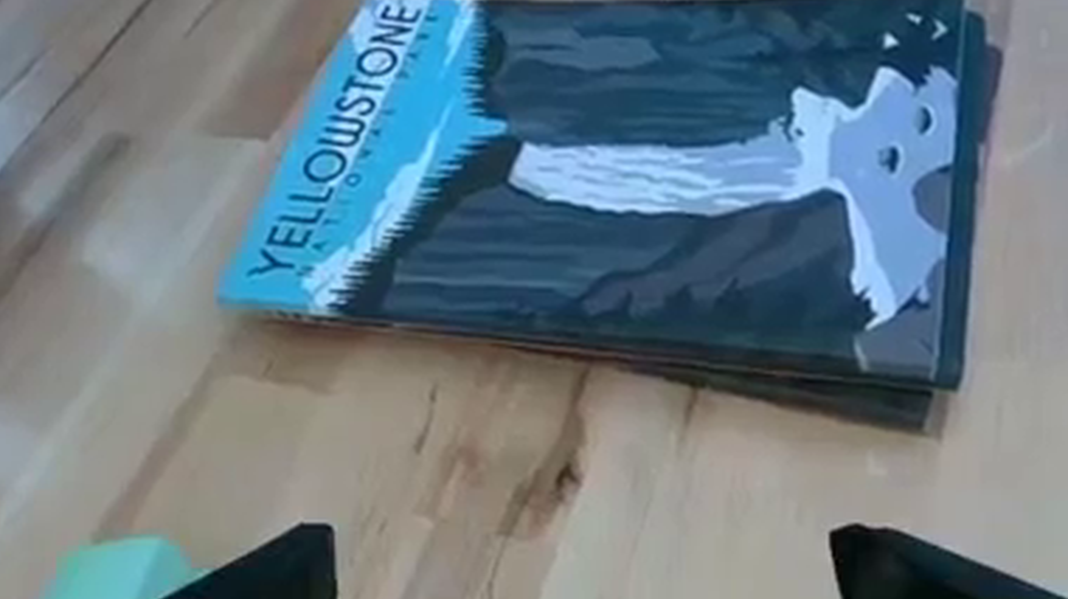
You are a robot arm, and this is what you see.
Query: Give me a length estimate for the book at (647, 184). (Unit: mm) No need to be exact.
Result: approx. 236 mm
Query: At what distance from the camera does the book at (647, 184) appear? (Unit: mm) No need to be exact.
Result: approx. 291 mm
